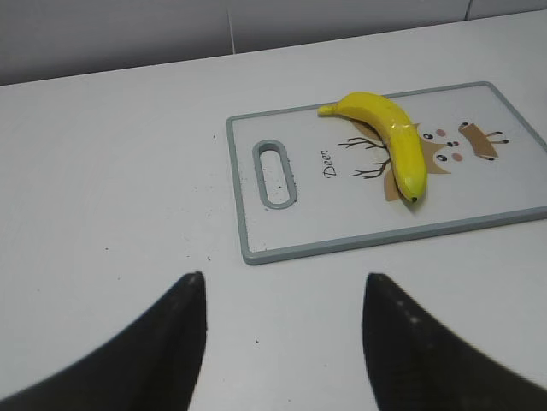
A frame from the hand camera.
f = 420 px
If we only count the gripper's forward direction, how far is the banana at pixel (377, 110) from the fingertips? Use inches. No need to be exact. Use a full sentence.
Depth-wise, along the approach, the banana at pixel (377, 110) lies in front of the fingers by 16 in.

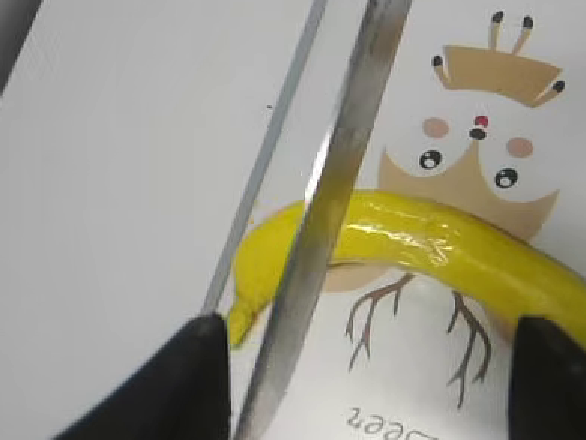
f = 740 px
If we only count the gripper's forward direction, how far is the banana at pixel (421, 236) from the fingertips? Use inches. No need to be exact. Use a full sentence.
Depth-wise, along the approach, the banana at pixel (421, 236) lies in front of the fingers by 8 in.

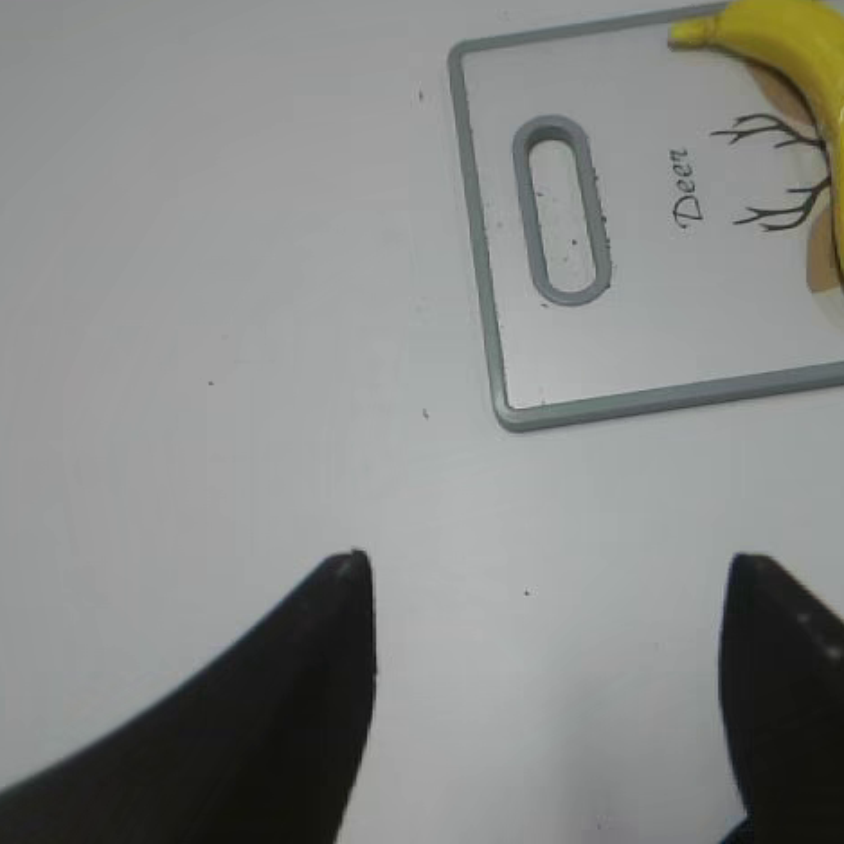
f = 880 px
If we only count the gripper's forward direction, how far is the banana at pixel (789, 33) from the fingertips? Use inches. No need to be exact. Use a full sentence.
Depth-wise, along the approach, the banana at pixel (789, 33) lies in front of the fingers by 15 in.

